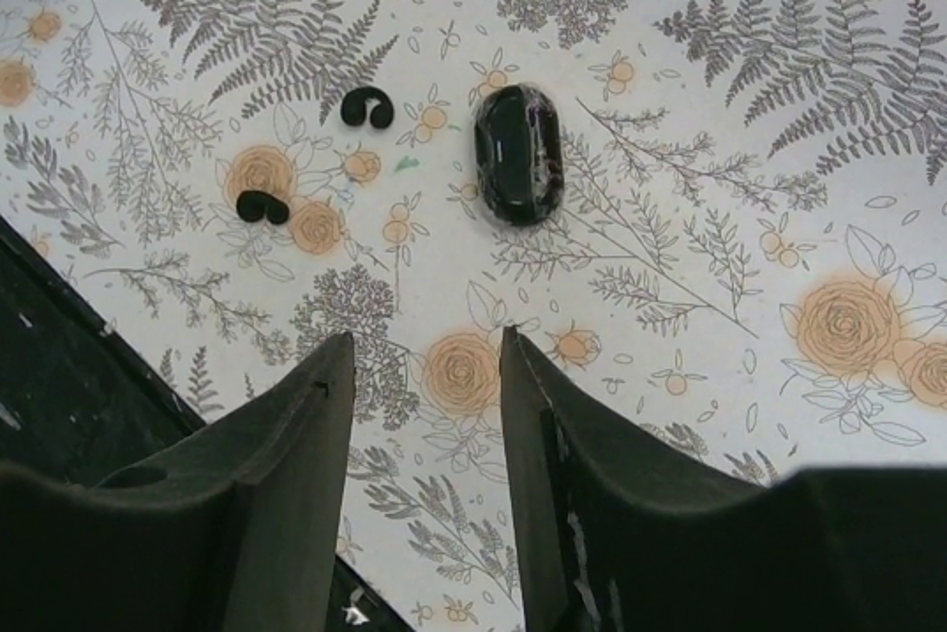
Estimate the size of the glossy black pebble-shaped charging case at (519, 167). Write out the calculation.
Physical size ≈ 6.4 cm
Edge pixels: (514, 85), (524, 224)
Size in pixels = √((524 - 514)² + (224 - 85)²) = 139 px
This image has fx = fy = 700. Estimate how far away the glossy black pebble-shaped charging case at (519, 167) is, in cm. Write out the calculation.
Distance = focal length · physical size / size in pixels = 700 · 6.4 / 139 = 32.2 cm
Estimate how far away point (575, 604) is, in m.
0.073
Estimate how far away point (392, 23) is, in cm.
36.2
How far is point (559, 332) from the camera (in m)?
0.327
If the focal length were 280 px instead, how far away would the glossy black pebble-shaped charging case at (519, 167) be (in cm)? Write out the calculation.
Distance = focal length · physical size / size in pixels = 280 · 6.4 / 139 = 12.9 cm
